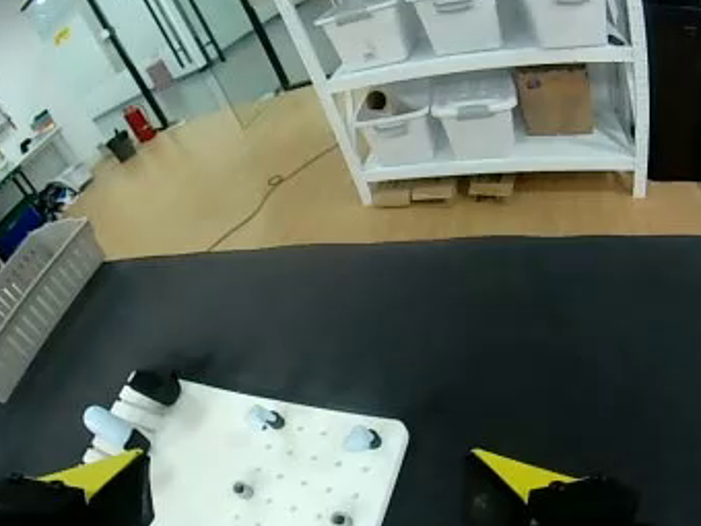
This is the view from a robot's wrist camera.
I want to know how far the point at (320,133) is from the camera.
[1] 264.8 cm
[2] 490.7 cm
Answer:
1
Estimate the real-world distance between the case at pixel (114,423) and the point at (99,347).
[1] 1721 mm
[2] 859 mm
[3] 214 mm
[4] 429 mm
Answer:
3
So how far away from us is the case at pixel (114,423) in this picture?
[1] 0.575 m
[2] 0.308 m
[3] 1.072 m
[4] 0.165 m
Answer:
2
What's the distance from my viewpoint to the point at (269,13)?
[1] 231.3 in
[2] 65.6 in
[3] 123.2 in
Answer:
3
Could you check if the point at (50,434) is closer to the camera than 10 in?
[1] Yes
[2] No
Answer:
2
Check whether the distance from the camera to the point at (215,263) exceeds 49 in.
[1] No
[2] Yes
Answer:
1
